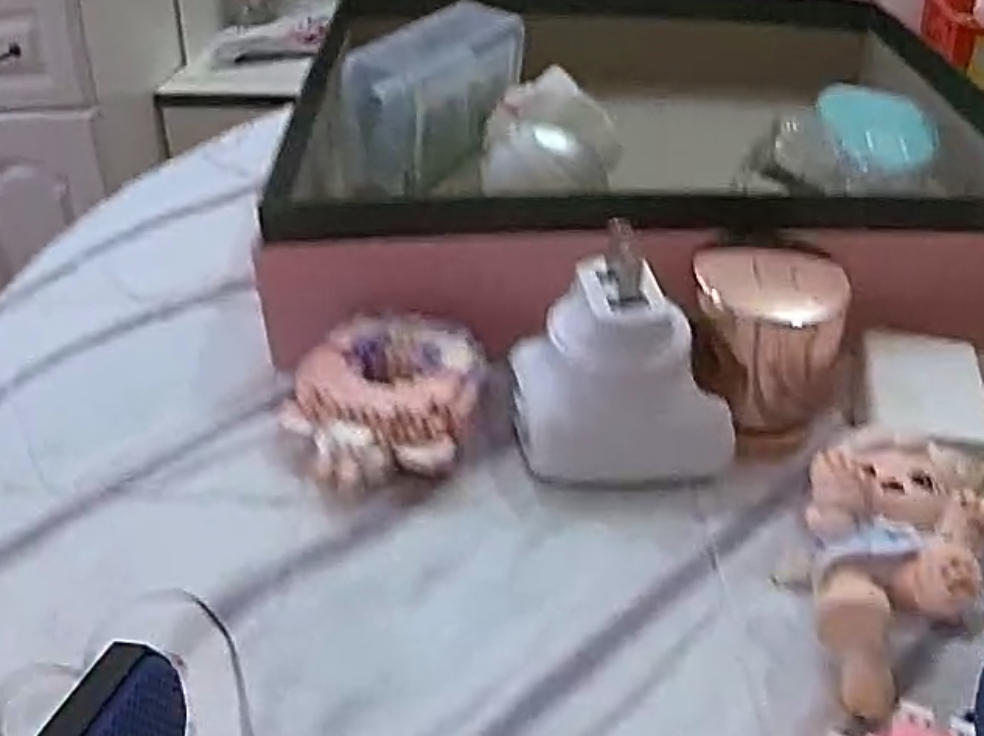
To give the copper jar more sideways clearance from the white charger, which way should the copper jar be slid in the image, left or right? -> right
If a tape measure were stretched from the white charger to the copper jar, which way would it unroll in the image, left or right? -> right
